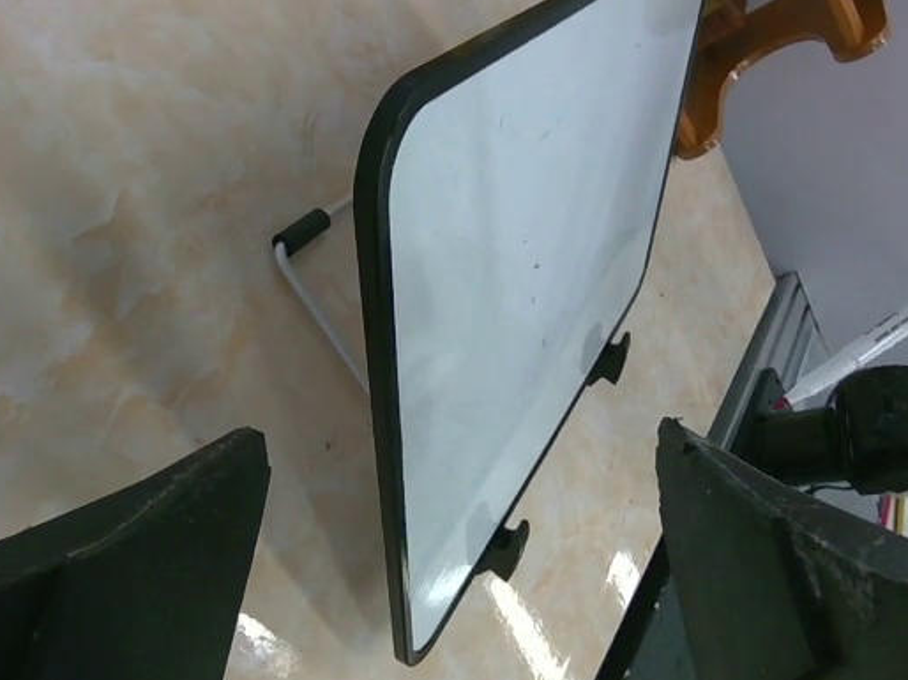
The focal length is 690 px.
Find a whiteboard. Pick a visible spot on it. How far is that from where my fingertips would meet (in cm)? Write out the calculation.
Where the fingertips would meet: pixel (456, 443), depth ≈ 14.9 cm
Whiteboard: pixel (511, 166), depth ≈ 18.2 cm
Ahead = object depth - fingertip depth = 18.2 - 14.9 = 3.3 cm
Right of the fingertips ≈ 1.5 cm
Down from the fingertips ≈ -6.8 cm
Distance = √(ahead² + right² + down²) = √(3.3² + 1.5² + (-6.8)²) = 7.7 cm
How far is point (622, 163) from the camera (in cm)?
29.6
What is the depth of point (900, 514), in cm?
86.5
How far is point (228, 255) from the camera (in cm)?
26.1
